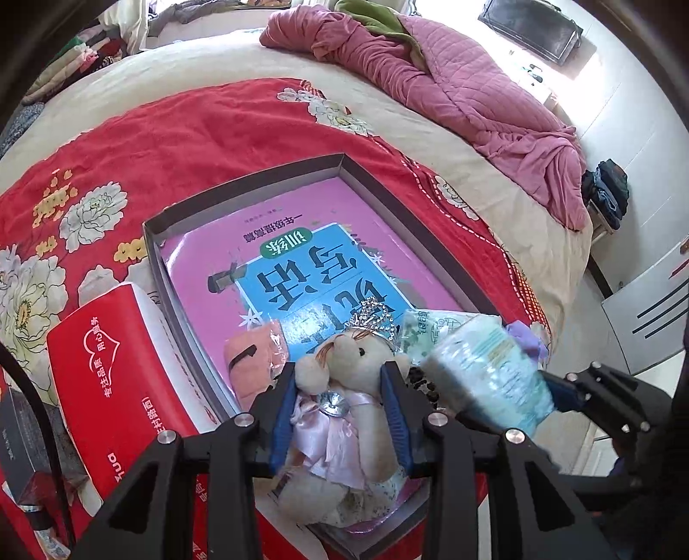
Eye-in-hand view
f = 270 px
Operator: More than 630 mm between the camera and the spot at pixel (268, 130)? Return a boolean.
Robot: False
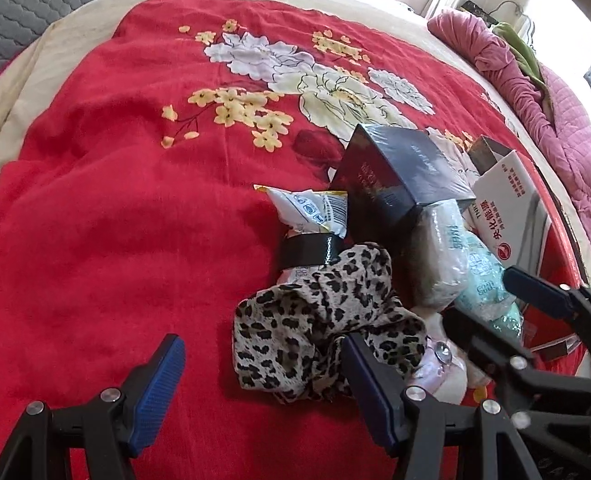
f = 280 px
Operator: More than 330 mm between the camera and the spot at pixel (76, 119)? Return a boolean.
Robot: False
